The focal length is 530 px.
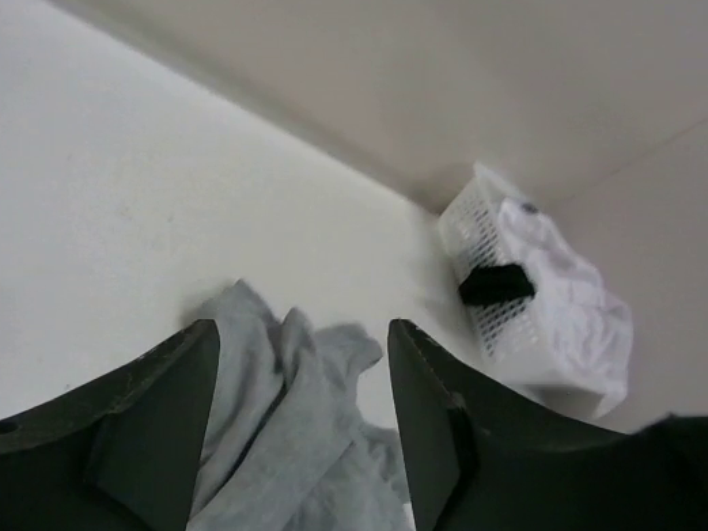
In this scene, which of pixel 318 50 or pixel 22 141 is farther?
pixel 318 50

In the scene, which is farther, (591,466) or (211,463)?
(211,463)

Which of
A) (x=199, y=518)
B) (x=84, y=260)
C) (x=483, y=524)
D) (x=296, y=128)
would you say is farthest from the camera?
(x=296, y=128)

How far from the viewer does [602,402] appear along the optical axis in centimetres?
75.9

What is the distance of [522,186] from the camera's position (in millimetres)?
900

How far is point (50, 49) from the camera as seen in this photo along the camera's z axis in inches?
17.21

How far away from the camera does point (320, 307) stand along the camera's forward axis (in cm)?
53.9

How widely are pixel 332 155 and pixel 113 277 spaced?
1.320 feet

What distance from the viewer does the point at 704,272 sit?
0.78 meters

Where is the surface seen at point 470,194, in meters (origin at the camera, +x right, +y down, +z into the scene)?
(0.177, -0.108, 0.823)

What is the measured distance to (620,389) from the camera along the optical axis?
2.557 ft

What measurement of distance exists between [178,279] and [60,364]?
12.2cm

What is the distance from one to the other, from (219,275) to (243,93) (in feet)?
0.88

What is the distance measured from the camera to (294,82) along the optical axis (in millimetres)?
630

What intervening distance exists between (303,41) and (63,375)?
434mm

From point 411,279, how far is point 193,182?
33.0 centimetres

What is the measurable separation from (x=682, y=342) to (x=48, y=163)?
2.690ft

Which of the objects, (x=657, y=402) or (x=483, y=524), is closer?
(x=483, y=524)

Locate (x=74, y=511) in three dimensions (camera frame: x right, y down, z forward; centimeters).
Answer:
(-3.5, 3.0, 6.2)

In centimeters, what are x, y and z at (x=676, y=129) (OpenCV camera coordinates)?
(49.0, -20.7, 83.8)

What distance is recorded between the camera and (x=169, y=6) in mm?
520

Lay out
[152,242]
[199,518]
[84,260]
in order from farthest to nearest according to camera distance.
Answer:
[152,242] → [84,260] → [199,518]

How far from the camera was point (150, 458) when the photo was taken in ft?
0.30
